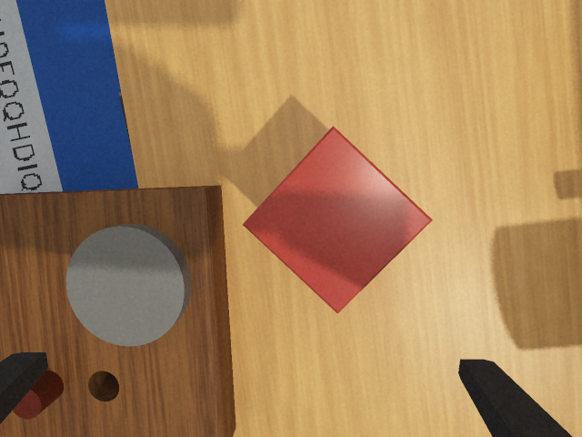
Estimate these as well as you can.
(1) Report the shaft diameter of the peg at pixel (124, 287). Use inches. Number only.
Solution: 1.5
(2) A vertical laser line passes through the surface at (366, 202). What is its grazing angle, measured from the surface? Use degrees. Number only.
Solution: 90
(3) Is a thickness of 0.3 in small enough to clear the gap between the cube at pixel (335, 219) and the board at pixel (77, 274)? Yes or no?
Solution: Yes
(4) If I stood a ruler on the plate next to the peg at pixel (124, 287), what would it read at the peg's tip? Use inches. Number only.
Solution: 0.3
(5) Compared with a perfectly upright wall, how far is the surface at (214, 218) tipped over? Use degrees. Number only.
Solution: 0
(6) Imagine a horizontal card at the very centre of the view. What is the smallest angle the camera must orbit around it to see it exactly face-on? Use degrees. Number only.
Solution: 9
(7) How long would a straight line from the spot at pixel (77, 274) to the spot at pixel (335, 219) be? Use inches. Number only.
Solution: 3.3
